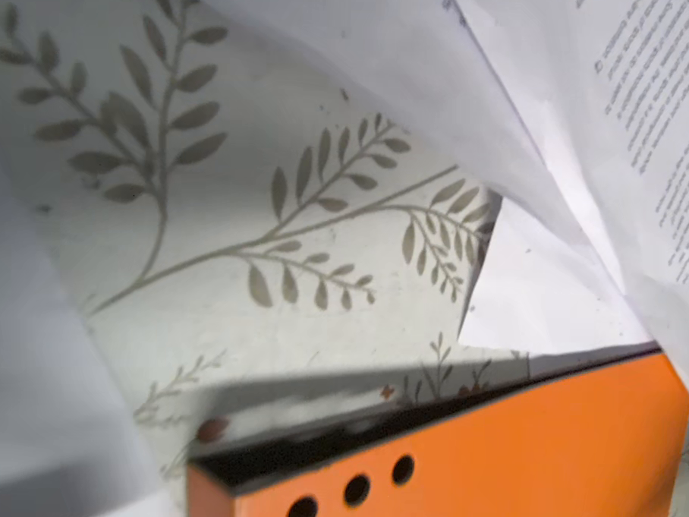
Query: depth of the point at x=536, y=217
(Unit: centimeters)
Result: 16.0
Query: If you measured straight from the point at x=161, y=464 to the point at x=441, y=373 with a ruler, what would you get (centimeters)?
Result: 7.9
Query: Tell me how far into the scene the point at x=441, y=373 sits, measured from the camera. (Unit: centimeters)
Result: 15.2
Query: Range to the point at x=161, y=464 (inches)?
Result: 4.6
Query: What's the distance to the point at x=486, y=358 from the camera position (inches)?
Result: 6.3
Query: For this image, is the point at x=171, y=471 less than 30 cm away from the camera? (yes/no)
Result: yes
